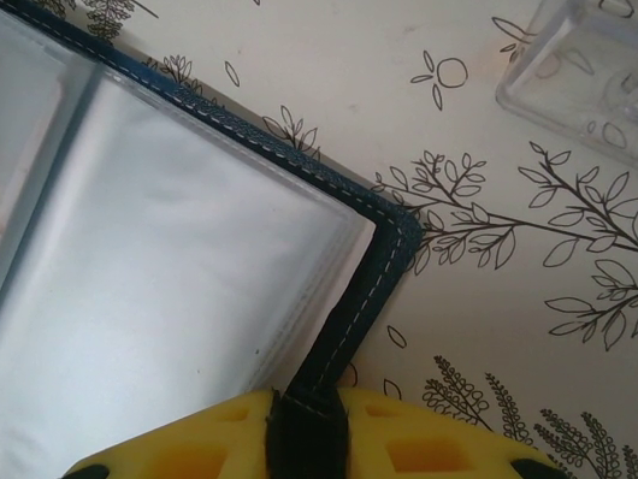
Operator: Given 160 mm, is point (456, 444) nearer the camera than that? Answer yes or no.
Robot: yes
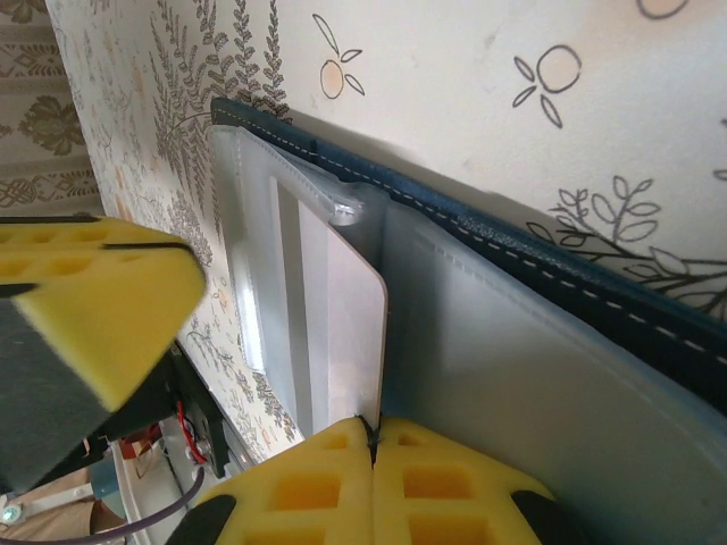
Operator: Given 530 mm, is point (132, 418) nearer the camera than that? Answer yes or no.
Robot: yes
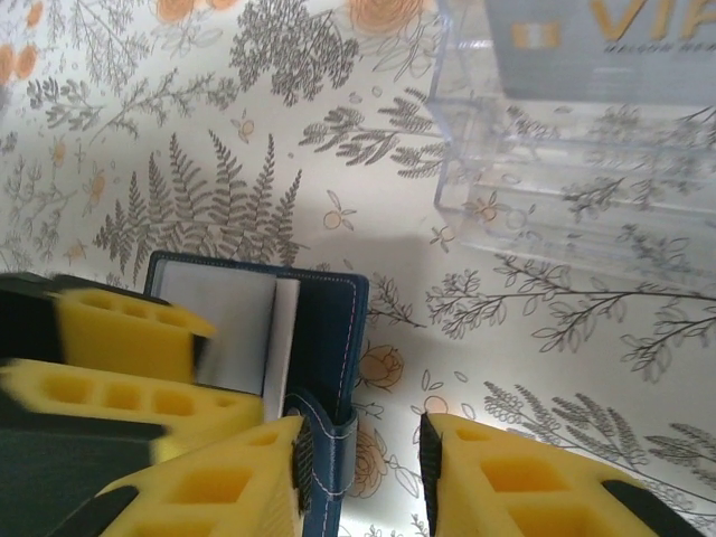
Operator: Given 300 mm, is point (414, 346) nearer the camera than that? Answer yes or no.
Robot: yes
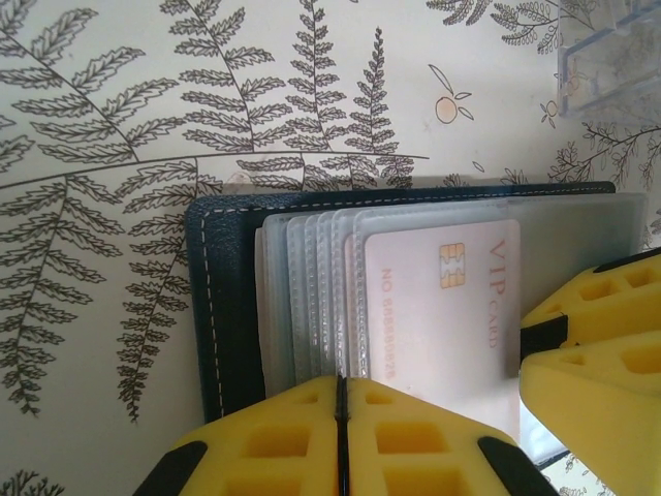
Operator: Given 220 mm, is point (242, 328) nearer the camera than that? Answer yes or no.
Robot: yes
